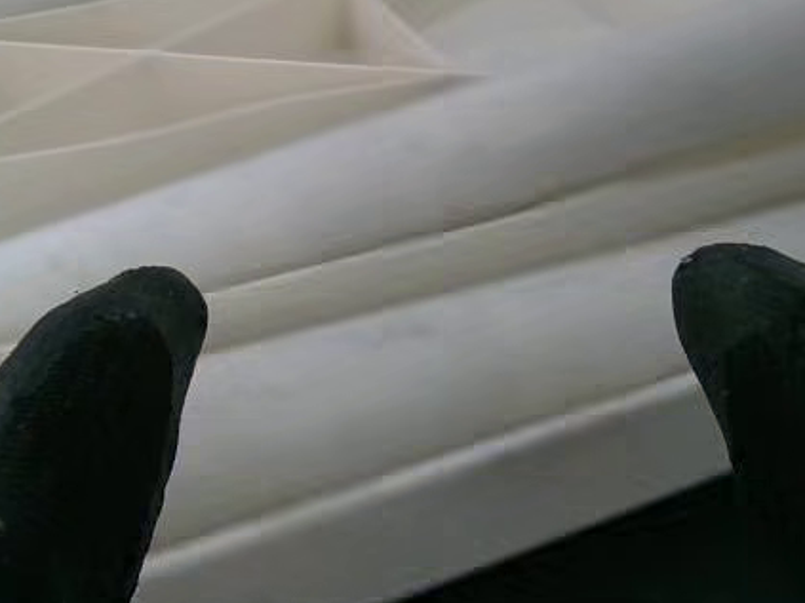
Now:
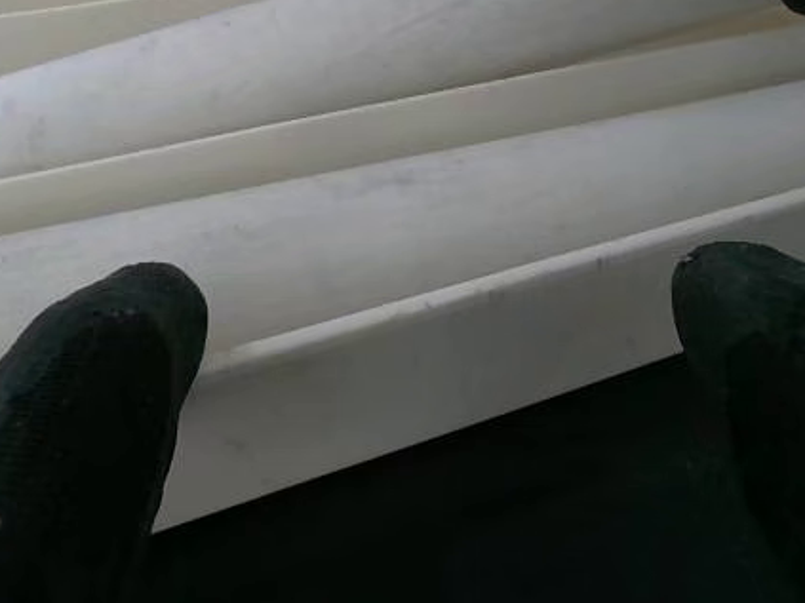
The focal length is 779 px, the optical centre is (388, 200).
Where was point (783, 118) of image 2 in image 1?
hidden
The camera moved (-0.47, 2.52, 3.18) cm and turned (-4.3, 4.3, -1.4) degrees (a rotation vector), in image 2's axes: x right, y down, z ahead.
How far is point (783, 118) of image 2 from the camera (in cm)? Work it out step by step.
Match in image 1: hidden, so can't triangulate
Depth by eye: about 15.2 cm
